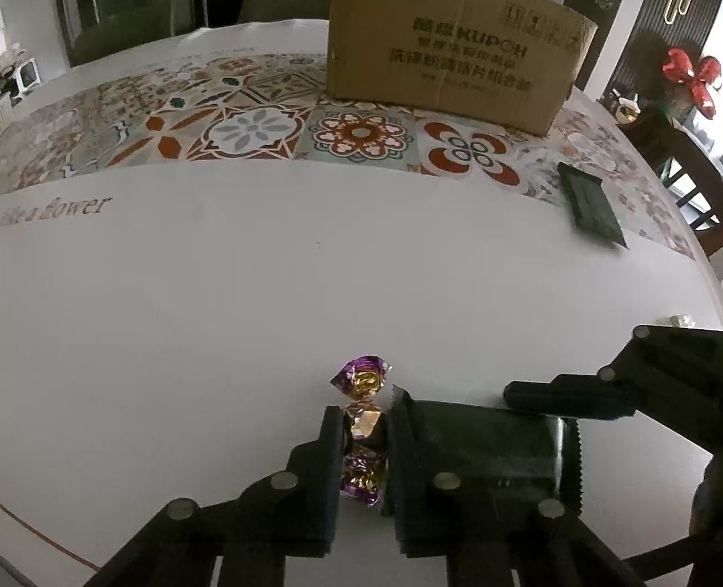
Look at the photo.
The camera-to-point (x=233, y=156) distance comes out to 226 mm.
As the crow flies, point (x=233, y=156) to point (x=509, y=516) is 259 mm.
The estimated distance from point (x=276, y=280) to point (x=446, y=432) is 107 mm.
